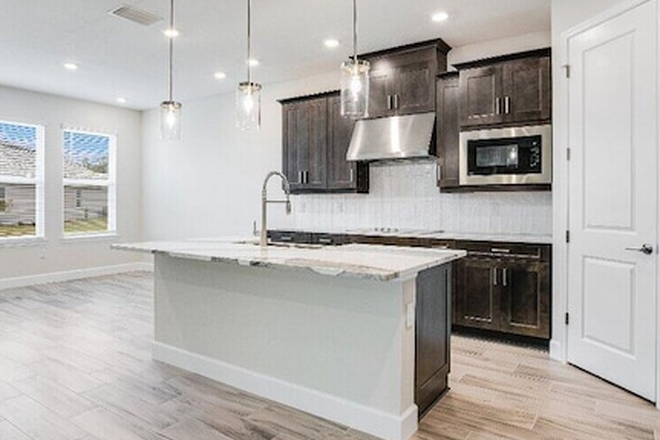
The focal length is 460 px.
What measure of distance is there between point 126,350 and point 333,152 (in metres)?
3.00

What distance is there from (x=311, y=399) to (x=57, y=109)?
625 centimetres

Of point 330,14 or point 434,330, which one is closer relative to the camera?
point 434,330

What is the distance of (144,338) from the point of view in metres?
4.08

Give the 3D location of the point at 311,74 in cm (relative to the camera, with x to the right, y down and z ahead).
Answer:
(-25, -189, 589)

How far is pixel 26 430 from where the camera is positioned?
2.44 meters

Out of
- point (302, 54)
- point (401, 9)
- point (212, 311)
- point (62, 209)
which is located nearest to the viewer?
point (212, 311)

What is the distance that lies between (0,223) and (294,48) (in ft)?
15.7

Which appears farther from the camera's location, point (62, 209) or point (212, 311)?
point (62, 209)

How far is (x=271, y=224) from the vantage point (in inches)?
253

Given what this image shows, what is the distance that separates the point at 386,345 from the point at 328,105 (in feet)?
11.7

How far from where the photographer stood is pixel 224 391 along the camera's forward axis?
2.97 meters

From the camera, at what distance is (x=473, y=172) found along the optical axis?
435cm

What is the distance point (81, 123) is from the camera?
277 inches

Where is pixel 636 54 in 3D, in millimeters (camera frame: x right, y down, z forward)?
(1921, -1046, 2946)

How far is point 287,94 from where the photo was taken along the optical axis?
20.4 ft

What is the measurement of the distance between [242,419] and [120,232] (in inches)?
236

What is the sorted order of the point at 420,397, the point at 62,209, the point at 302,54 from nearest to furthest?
the point at 420,397 < the point at 302,54 < the point at 62,209

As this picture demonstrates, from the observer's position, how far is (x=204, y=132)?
23.4 feet

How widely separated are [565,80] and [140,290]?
549 centimetres

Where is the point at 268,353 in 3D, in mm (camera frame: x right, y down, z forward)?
(-387, 825, 2896)

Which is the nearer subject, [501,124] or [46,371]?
[46,371]

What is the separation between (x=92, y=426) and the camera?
250cm
